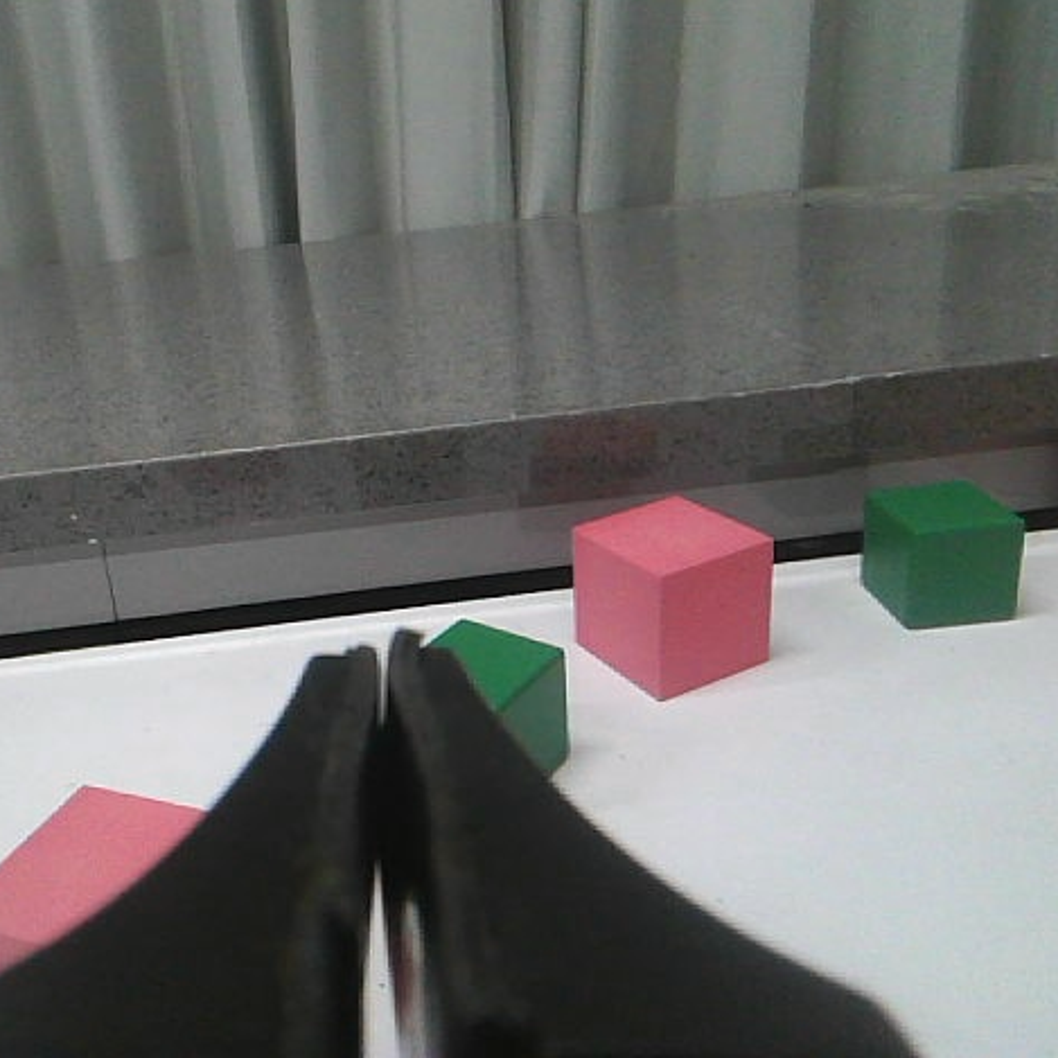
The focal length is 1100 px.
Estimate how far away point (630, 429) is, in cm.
53.3
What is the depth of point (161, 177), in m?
1.103
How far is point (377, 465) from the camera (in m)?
0.533
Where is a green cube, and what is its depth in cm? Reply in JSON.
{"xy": [941, 544], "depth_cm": 48.4}
